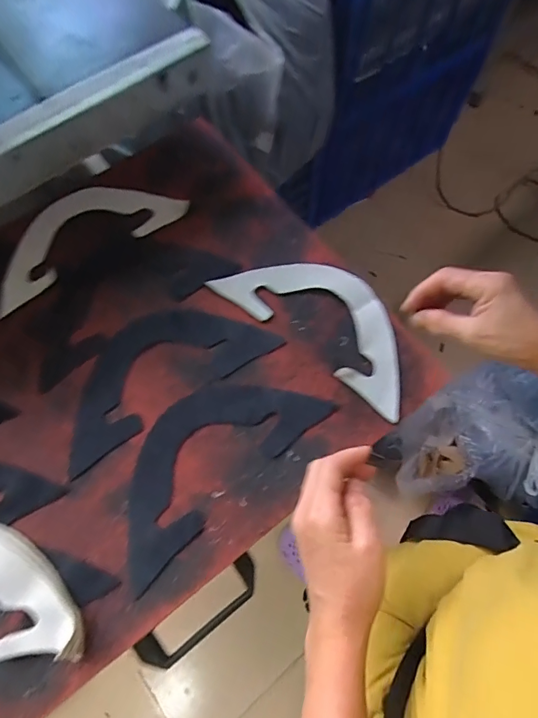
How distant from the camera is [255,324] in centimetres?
48.9

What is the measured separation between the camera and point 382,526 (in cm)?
111.8

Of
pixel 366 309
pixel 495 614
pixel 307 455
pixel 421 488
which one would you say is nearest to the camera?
pixel 495 614

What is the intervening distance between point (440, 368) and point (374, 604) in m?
0.274

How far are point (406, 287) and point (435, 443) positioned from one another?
62.8 centimetres

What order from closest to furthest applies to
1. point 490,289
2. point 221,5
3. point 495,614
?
point 495,614
point 490,289
point 221,5

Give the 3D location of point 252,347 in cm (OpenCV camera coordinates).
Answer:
(-1.9, -1.3, 47.7)

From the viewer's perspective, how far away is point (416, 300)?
37.7 cm

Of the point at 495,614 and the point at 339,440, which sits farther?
the point at 339,440

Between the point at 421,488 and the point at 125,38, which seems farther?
the point at 421,488

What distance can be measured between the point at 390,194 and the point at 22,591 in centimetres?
129.2

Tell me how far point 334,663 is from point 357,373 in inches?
10.75

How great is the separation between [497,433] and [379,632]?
2.685 feet

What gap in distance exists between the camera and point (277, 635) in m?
1.049

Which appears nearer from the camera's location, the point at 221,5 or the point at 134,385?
the point at 134,385

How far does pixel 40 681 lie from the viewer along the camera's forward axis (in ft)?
1.218

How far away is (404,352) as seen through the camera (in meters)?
0.473

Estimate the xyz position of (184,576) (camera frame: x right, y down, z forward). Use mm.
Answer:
(-82, 213, 402)

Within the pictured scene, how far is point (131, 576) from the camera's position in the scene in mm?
401

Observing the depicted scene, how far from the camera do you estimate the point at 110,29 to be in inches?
20.07

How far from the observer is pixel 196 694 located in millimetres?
1007

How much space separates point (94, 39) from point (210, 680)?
4.245 feet

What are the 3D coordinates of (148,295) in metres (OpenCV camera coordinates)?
(-0.144, -0.076, 0.491)
